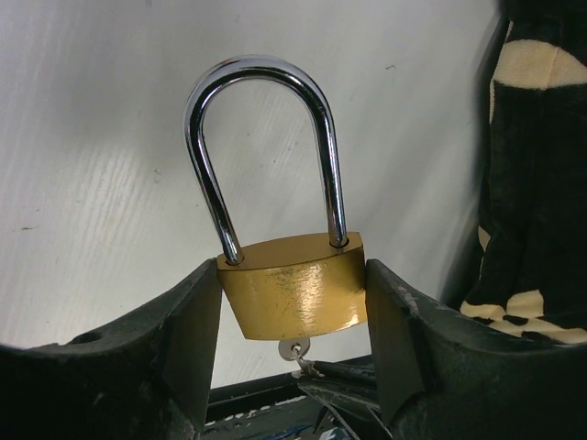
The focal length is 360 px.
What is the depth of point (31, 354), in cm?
4.2
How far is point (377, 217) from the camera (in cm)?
33.8
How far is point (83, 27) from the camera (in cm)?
14.8
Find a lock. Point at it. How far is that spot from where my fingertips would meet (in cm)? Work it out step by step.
Where the fingertips would meet: pixel (293, 265), depth ≈ 14.9 cm
Lock: pixel (290, 288), depth ≈ 13.3 cm
Ahead = object depth − fingertip depth = 13.3 − 14.9 = -1.6 cm
Right of the fingertips ≈ -0.1 cm
Down from the fingertips ≈ 0.6 cm
Straight-line distance = √(ahead² + right² + down²) = √((-1.6)² + (-0.1)² + 0.6²) = 1.7 cm
